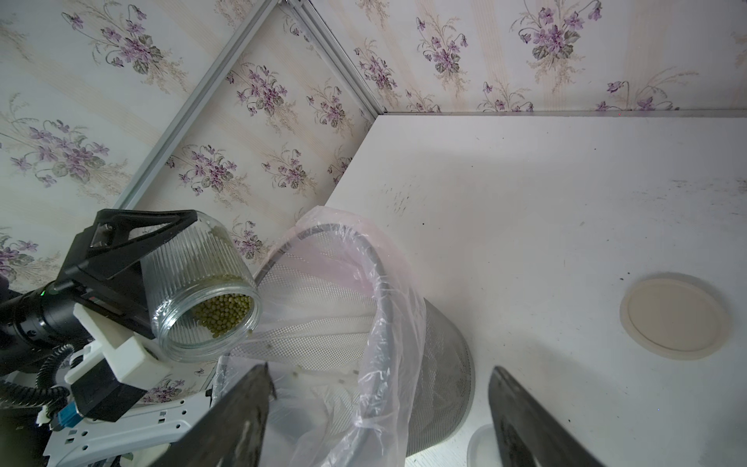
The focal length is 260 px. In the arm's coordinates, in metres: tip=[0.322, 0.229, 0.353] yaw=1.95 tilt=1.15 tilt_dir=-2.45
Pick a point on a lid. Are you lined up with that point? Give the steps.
Lid: at (673, 318)
Spot straight below the gripper: (529, 410)
Offset right in the image ≈ 0.171 m
Offset up in the image ≈ 0.081 m
Image right, in the arm's axes = (cos(yaw), sin(yaw)) = (cos(1.95), sin(1.95)) = (-0.370, 0.929)
Image up, in the arm's axes = (-sin(yaw), cos(yaw)) = (-0.929, -0.370)
Move = offset right × image right + offset up × image up = 0.171 × (-0.370, 0.929) + 0.081 × (-0.929, -0.370) = (-0.139, 0.129) m
Target = tip + move = (0.322, 0.229) + (-0.139, 0.129) = (0.183, 0.358) m
Distance to move = √((-0.139)² + 0.129²) = 0.190 m
Lined up (within 0.02 m)? 0.190 ≥ 0.02, so no
